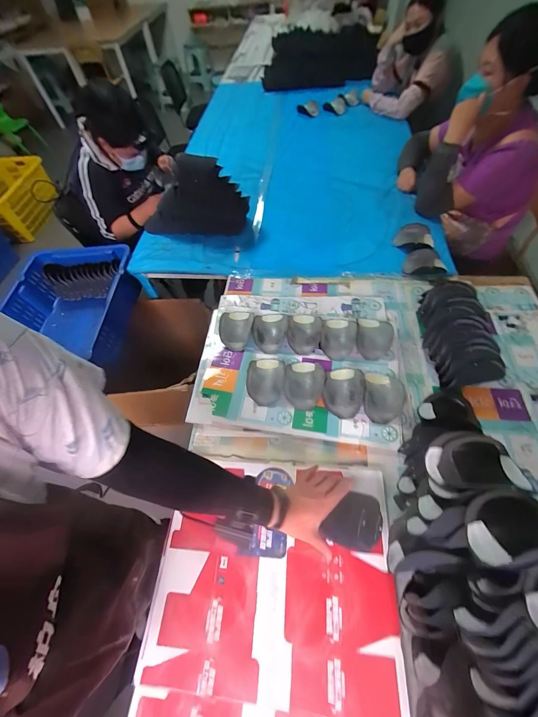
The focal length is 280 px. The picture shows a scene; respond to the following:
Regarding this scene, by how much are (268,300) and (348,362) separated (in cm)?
33.9

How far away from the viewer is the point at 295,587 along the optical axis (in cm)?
56.4

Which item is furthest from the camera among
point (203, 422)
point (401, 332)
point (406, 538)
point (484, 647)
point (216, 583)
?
point (401, 332)

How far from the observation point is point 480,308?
0.78 meters

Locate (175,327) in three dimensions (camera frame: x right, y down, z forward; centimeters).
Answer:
(-42.2, -14.1, 127.6)

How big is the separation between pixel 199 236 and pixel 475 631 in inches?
52.59

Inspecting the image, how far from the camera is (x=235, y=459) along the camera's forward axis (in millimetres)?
698

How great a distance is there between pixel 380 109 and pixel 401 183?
1017 mm

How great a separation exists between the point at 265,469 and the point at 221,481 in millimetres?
227

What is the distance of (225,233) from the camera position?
1.15 meters

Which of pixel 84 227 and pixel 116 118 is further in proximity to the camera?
pixel 84 227

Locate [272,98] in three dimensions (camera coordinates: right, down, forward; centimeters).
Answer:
(2.3, -185.4, 201.5)

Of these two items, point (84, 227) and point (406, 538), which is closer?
point (406, 538)

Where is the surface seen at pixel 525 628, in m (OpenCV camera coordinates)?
(0.336, 0.354, 0.370)

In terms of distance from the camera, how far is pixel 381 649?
504 mm

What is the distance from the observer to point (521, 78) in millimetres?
990

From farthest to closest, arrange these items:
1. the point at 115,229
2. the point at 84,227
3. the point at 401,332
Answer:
the point at 84,227, the point at 115,229, the point at 401,332

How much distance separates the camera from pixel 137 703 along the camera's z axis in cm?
49.5

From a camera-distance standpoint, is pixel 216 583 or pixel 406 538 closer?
pixel 406 538

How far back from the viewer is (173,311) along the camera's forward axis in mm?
1254

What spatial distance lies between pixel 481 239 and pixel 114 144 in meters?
1.62

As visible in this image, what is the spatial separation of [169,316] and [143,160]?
749 millimetres

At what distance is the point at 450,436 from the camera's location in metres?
0.54
